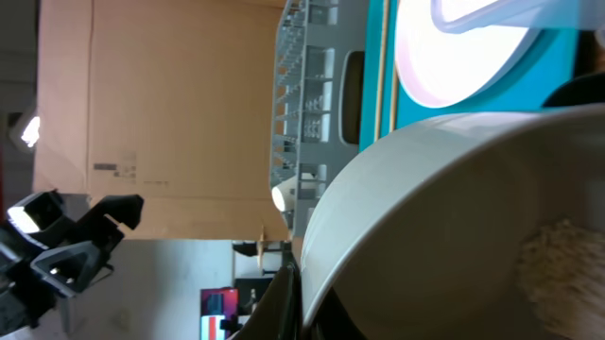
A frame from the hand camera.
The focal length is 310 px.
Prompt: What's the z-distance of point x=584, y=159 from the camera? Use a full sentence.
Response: In this image, the depth of point x=584, y=159 is roughly 9.6cm.

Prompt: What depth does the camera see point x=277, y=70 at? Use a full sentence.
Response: The depth of point x=277, y=70 is 94.0cm.

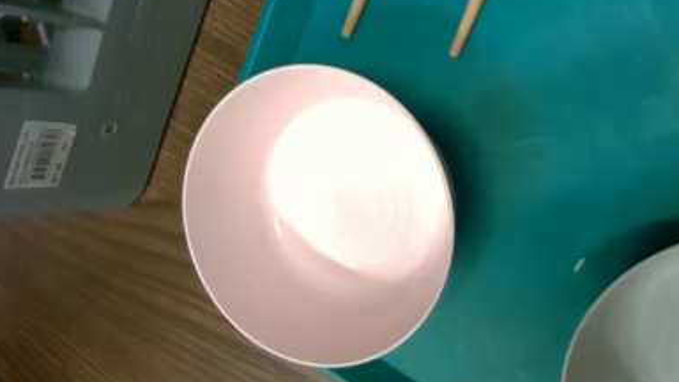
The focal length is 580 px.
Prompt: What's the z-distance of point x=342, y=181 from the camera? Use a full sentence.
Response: In this image, the depth of point x=342, y=181 is roughly 26.7cm.

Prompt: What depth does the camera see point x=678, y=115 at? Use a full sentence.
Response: The depth of point x=678, y=115 is 20.5cm.

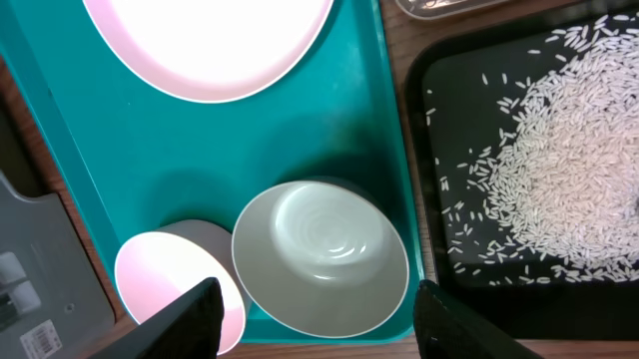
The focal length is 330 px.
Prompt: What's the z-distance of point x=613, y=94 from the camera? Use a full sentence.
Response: In this image, the depth of point x=613, y=94 is roughly 17.8cm.

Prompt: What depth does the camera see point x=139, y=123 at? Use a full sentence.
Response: The depth of point x=139, y=123 is 27.1cm.

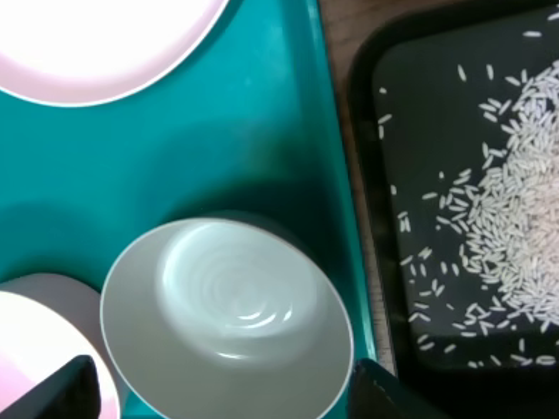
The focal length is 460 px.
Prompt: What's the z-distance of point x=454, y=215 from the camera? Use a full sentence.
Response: In this image, the depth of point x=454, y=215 is roughly 22.4cm.

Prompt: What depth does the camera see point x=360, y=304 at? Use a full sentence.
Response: The depth of point x=360, y=304 is 23.6cm.

